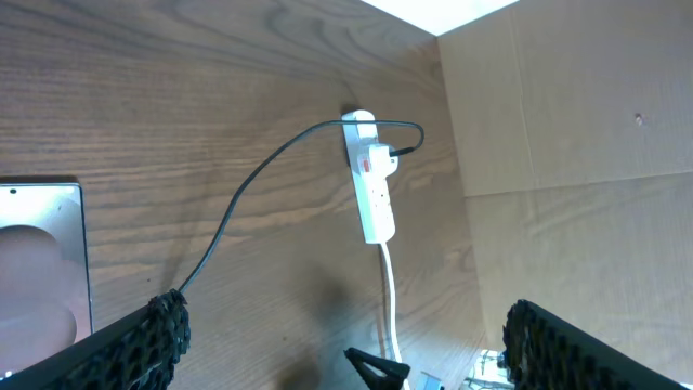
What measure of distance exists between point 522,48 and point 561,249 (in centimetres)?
45.2

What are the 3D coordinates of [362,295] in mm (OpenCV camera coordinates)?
(20, 151, 534)

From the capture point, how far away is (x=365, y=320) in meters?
0.532

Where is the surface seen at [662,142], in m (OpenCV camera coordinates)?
(0.581, -0.099, 0.646)

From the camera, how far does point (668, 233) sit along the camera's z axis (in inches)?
25.96

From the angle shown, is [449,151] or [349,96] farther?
[449,151]

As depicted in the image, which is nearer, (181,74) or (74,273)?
(74,273)

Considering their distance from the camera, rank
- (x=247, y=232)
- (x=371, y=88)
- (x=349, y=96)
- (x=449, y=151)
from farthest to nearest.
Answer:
(x=449, y=151)
(x=371, y=88)
(x=349, y=96)
(x=247, y=232)

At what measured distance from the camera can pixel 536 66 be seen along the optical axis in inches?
29.57

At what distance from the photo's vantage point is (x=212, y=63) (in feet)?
1.240

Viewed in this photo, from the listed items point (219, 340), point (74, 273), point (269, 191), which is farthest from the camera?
point (269, 191)

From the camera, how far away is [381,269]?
1.901ft

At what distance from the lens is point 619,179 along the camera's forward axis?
69.3cm

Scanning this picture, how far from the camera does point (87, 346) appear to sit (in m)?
0.068

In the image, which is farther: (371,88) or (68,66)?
(371,88)

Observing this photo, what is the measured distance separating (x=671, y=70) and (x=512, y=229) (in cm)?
41.6

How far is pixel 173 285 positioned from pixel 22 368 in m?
0.110

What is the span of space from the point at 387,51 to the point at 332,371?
559 mm

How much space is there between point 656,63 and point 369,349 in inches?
28.27

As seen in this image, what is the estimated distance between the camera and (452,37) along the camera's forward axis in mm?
853

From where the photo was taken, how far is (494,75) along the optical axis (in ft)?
2.647

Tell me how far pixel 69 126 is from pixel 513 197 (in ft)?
2.699

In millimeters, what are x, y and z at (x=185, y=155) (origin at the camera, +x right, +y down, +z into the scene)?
(-161, -39, 344)
